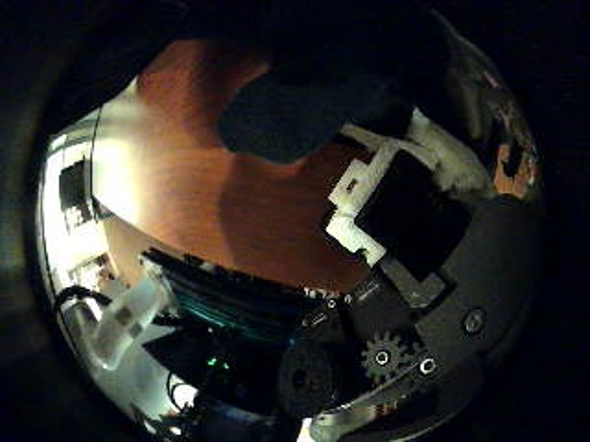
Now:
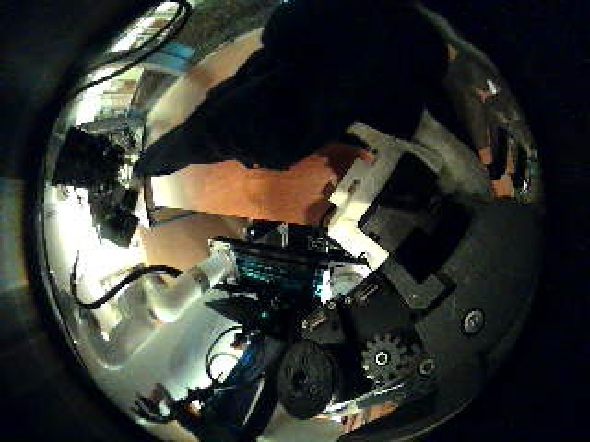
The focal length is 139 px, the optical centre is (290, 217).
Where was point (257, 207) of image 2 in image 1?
[170, 222]
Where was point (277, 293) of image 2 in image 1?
[236, 338]
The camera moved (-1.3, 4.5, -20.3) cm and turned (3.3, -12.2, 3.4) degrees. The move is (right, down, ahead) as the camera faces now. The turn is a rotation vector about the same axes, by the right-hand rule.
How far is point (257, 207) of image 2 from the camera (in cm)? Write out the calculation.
Match in image 1: (170, 222)
Lens distortion: too large to triangulate
Depth ~ 34.1 cm
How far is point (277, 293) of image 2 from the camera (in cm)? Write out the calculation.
Match in image 1: (236, 338)
Lens distortion: too large to triangulate
Depth ~ 46.7 cm
